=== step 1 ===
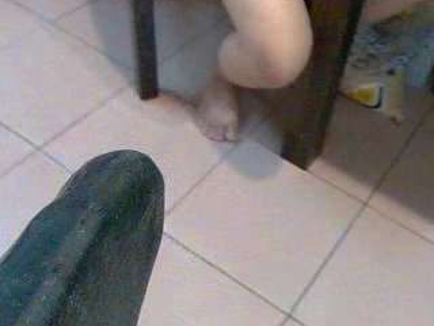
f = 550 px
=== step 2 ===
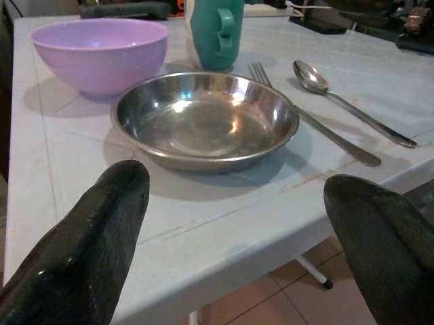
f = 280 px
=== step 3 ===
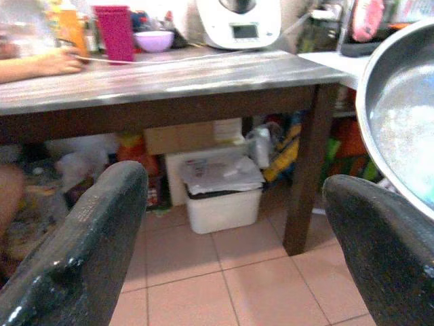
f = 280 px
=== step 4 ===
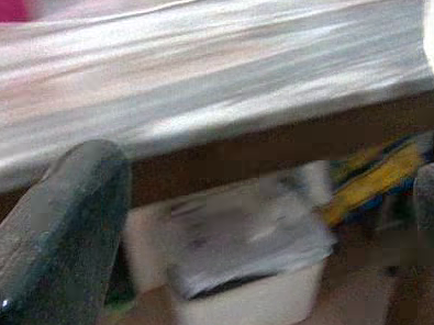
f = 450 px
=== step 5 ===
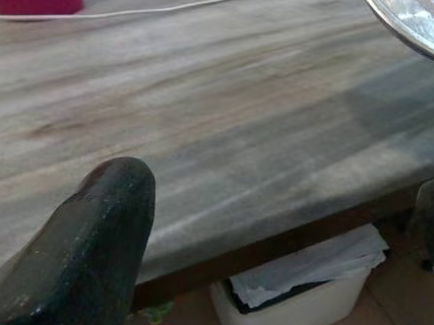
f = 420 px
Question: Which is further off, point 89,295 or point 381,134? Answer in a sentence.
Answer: Of point 89,295 and point 381,134, the more distant from the viewpoint is point 381,134.

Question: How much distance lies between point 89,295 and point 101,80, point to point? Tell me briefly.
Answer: The 3D distance between point 89,295 and point 101,80 comes to 247 mm.

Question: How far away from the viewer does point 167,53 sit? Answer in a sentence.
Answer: In this image, the depth of point 167,53 is roughly 325 mm.

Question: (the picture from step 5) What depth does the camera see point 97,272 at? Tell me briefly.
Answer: The camera is separated from point 97,272 by 70 mm.

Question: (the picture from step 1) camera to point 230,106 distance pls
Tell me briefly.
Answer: Along the camera's viewing axis, point 230,106 is 1083 mm out.

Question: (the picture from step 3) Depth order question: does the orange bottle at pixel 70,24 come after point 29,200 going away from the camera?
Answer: No.

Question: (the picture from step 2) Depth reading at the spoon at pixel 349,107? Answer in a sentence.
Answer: The range from the camera to the spoon at pixel 349,107 is 329 mm.

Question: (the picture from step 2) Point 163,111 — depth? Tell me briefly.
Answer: The camera depth at point 163,111 is 278 mm.

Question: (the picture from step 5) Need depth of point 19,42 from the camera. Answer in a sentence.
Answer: Relative to the camera, point 19,42 sits at a depth of 355 mm.

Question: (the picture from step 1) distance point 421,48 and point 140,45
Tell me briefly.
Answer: Point 421,48 and point 140,45 sit about 543 mm from each other.

